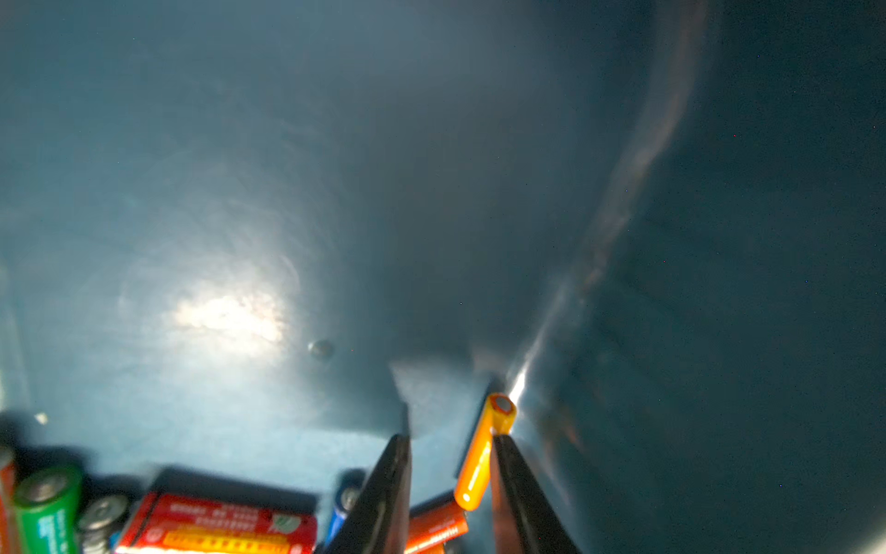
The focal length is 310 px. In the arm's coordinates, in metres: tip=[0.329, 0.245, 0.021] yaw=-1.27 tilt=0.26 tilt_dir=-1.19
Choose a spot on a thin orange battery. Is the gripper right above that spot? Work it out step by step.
Thin orange battery: at (481, 455)
Spot straight below the gripper: (439, 429)
Gap right in the picture ≈ 0.013 m
Gap up in the picture ≈ -0.006 m
Picture right, in the arm's axes = (cos(yaw), sin(yaw)) = (cos(-1.27), sin(-1.27)) = (0.296, -0.955)
Picture up, in the arm's axes = (-sin(yaw), cos(yaw)) = (0.955, 0.296)
Move = gap right × picture right + gap up × picture up = 0.013 × (0.296, -0.955) + (-0.006) × (0.955, 0.296) = (-0.002, -0.014) m
Target = tip + move = (0.329, 0.245) + (-0.002, -0.014) = (0.327, 0.231) m
Distance to move = √((-0.002)² + (-0.014)²) = 0.014 m
Lined up (within 0.02 m)? 0.014 < 0.02, so yes
